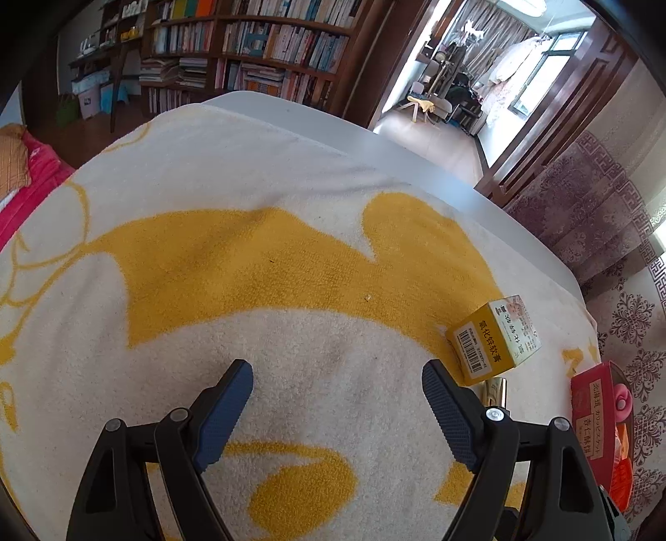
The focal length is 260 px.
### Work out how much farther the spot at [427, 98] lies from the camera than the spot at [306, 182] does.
Roughly 2321 mm farther from the camera.

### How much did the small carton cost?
The photo doesn't show the carton's price, so I can't tell.

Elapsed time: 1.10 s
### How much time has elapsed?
The elapsed time is 1.10 s.

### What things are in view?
A patterned cloth on a table, a small carton, a small metallic object, a pink-red box of items, bookshelves, curtains, a doorway and two black gripper fingers.

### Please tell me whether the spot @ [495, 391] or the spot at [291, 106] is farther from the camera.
It's the spot at [291, 106].

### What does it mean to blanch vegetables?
Boil briefly, then cool in ice water

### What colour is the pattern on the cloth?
Yellow

